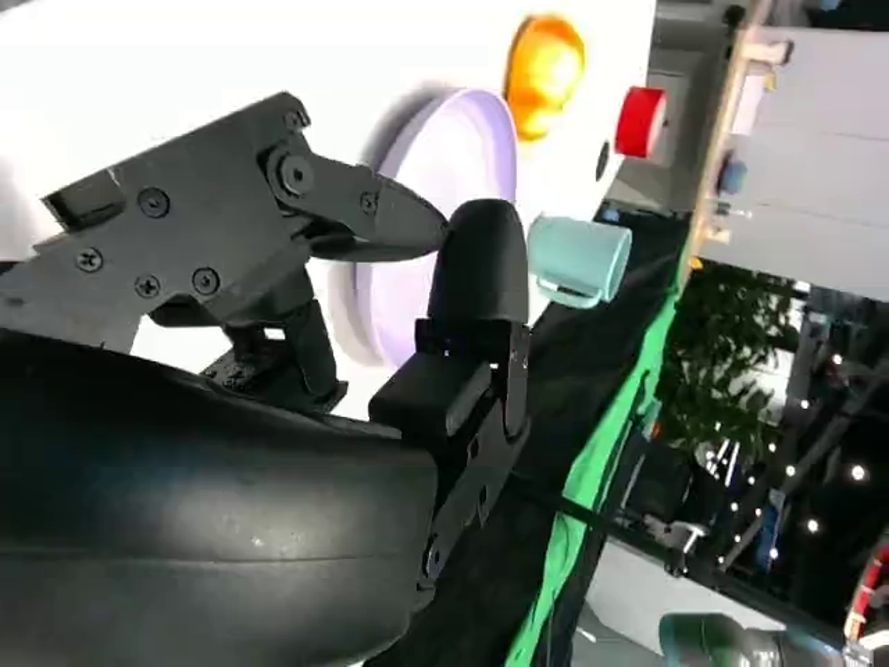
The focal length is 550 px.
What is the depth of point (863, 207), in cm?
204.1
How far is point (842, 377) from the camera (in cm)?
476.9
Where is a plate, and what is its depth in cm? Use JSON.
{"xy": [453, 160], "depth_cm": 38.4}
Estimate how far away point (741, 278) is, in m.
3.923
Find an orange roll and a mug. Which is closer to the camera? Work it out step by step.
Orange roll: pixel (545, 70), depth ≈ 41.8 cm
Mug: pixel (579, 263), depth ≈ 55.9 cm
Comparison: 41.8 < 55.9
Closer to the camera: orange roll
